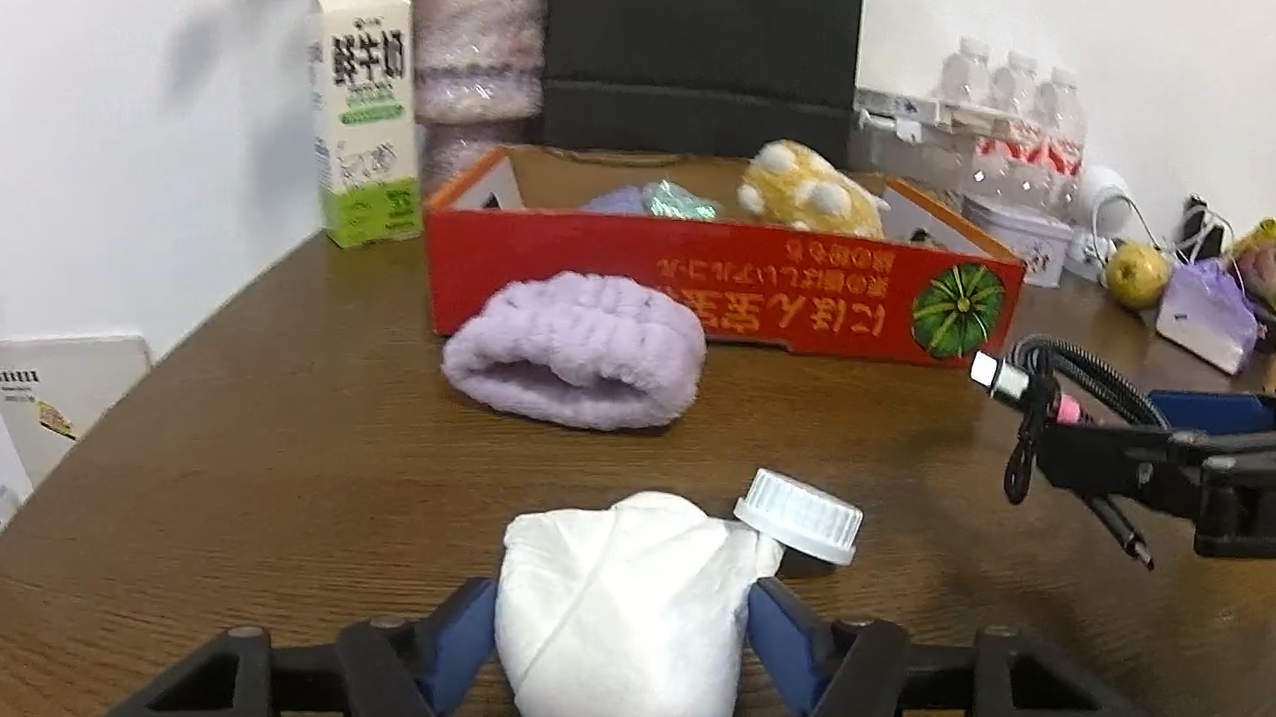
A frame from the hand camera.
Compared with the lilac headband, does the white pouch need the focus ring turned more toward minimum focus?
a: no
b: yes
b: yes
Assuming identical actual sizes, which would cover more pixels: the lilac headband or the white pouch?
a: the white pouch
b: the lilac headband
a: the white pouch
